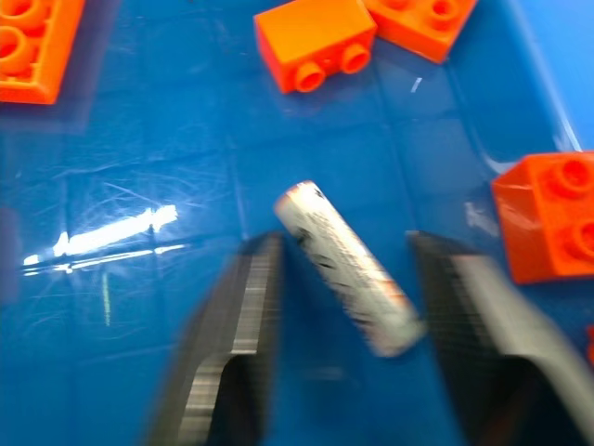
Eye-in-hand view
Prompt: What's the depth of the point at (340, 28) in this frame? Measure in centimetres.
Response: It's 10.9 cm away.

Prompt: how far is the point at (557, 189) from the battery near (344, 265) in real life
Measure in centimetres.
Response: My estimate is 5.7 cm.

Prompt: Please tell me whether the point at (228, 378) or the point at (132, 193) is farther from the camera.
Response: The point at (132, 193) is more distant.

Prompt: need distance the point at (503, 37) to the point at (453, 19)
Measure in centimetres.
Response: Looks like 2.4 cm.

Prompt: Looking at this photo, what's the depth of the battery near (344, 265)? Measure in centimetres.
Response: Close to 9.8 cm.

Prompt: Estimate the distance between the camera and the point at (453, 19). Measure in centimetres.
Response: 11.2 cm from the camera.

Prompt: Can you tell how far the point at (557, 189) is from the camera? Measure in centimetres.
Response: Approximately 9.2 cm.

